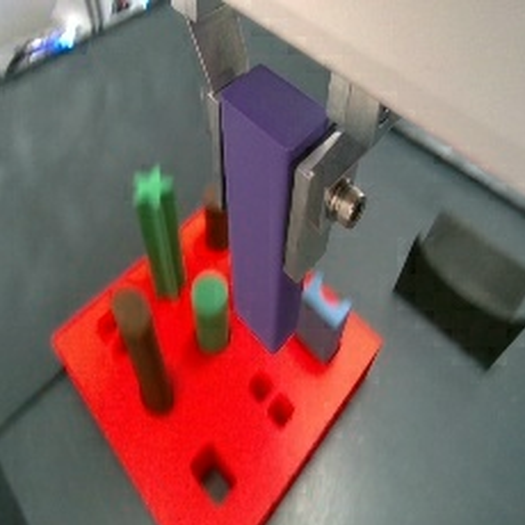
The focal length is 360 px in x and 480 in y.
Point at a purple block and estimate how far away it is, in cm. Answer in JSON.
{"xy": [268, 124], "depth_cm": 11.7}
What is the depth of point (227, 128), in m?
0.128
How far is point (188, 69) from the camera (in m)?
0.448
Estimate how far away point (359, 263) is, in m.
0.463
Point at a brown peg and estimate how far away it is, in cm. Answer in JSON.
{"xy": [131, 309], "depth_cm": 24.3}
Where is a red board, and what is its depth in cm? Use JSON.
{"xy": [249, 416], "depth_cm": 31.6}
